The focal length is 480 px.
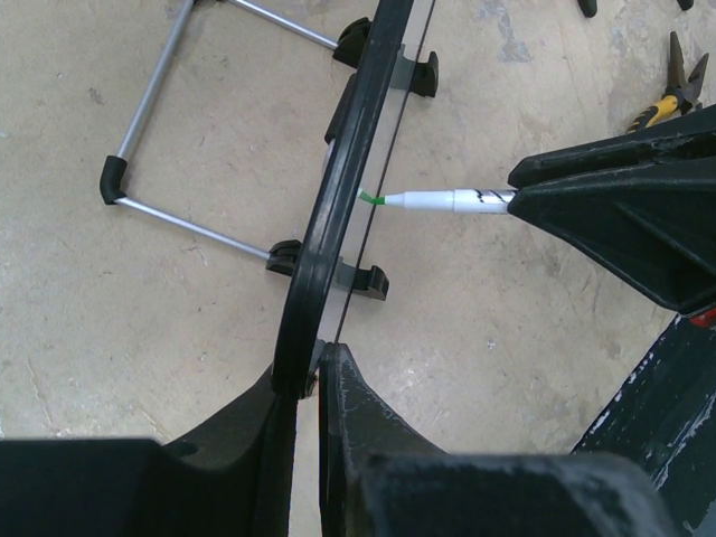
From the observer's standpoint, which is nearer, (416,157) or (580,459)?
(580,459)

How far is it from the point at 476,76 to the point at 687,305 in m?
0.236

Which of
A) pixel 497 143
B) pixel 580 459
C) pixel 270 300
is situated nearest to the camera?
pixel 580 459

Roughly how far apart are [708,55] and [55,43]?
52.5 centimetres

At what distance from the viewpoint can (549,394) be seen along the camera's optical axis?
339mm

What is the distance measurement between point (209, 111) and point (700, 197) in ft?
0.823

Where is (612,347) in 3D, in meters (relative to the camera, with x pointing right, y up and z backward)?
(0.191, -0.059, -0.364)

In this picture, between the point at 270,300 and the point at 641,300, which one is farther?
the point at 641,300

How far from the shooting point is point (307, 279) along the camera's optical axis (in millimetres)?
106

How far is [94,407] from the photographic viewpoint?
0.244 m

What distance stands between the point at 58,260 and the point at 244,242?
9.9 centimetres

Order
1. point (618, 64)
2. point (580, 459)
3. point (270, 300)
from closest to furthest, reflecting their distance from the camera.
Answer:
point (580, 459), point (270, 300), point (618, 64)

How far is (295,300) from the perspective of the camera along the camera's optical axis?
0.107m

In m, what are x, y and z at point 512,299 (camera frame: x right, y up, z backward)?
(0.108, -0.022, -0.340)

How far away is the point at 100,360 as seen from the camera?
248 mm

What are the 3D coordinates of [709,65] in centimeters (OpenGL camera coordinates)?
(32.5, 18.8, -45.2)

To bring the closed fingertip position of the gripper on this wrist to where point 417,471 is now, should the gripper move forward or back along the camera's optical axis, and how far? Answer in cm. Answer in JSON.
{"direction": "back", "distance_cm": 11.5}

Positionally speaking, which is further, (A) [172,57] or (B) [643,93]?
(B) [643,93]

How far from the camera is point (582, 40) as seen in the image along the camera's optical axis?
403 millimetres

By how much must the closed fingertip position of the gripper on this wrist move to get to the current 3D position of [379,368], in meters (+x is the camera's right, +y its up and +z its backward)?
(0.026, -0.037, -0.152)

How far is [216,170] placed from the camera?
0.933 ft

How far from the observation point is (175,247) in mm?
270

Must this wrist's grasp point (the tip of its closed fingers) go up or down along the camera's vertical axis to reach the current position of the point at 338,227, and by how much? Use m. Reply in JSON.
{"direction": "up", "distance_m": 0.035}

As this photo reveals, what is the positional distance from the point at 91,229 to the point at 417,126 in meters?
0.218

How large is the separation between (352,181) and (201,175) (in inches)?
7.90

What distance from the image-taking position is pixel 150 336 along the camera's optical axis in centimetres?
25.8

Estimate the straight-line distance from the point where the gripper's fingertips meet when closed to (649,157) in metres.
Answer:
0.141
